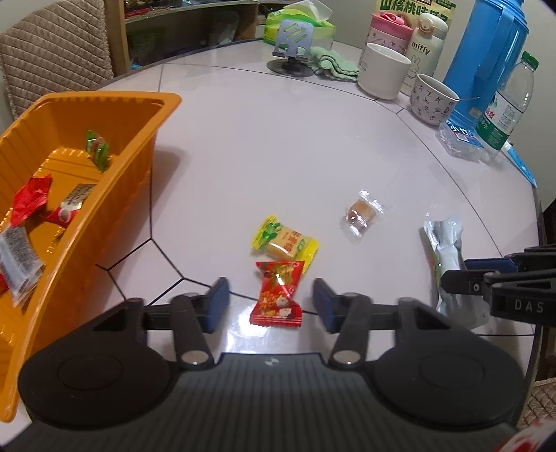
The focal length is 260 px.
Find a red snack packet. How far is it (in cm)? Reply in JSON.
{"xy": [275, 308], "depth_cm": 15.9}
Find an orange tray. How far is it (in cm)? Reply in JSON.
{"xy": [116, 115], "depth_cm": 20.7}
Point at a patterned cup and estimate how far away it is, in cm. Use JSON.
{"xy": [433, 101], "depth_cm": 33.0}
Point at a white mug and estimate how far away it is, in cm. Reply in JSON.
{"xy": [383, 68], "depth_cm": 34.2}
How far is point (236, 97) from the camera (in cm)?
33.2
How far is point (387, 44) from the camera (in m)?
0.387
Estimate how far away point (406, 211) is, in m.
0.243
